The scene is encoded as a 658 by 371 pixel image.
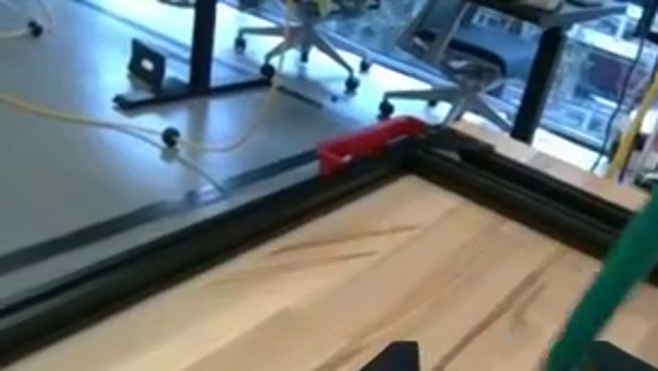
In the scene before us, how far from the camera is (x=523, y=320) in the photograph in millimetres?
422

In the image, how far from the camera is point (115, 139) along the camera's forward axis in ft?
8.18

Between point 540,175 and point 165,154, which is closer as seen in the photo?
point 540,175

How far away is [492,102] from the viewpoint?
3044 millimetres

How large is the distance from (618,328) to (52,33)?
3.34 m

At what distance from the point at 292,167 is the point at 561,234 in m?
2.05

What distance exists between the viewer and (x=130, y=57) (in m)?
3.11

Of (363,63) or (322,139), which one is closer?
(322,139)

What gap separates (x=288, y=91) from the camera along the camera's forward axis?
3.25m

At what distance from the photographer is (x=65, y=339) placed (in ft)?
1.12

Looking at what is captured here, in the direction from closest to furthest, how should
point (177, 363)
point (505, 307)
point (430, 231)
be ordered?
point (177, 363) → point (505, 307) → point (430, 231)

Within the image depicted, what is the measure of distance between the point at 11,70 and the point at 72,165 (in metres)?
0.82

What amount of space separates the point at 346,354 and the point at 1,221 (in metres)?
1.77

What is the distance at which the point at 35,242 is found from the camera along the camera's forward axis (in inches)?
73.36

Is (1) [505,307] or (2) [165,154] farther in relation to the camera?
(2) [165,154]

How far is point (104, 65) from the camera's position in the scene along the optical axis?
311.3cm

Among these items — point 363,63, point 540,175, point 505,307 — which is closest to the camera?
point 505,307

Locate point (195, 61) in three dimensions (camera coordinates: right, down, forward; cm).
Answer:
(-53.4, -49.9, 301.5)

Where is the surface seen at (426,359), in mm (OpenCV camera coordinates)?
(53, 95, 371)

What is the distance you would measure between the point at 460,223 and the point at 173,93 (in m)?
2.54

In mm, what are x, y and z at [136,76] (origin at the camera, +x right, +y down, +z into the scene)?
(-769, -435, 3027)

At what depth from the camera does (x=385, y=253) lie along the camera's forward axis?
0.47 meters

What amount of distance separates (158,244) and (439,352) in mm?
166
